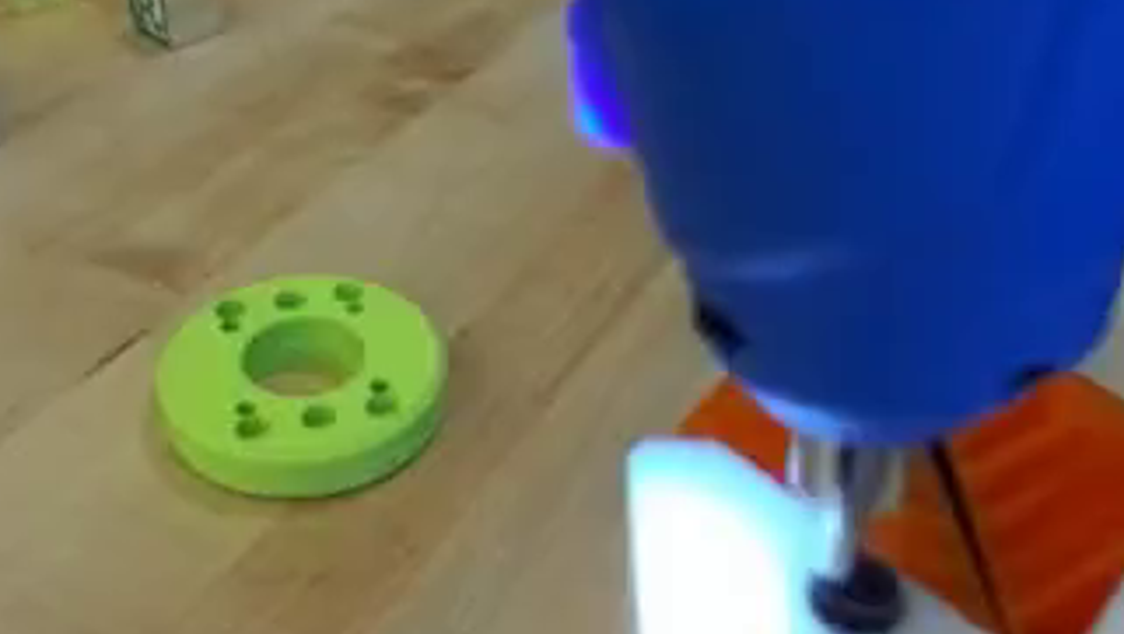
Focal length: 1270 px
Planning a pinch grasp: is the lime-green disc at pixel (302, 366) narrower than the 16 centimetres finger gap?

Yes

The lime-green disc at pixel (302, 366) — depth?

Approximately 41.6 centimetres.

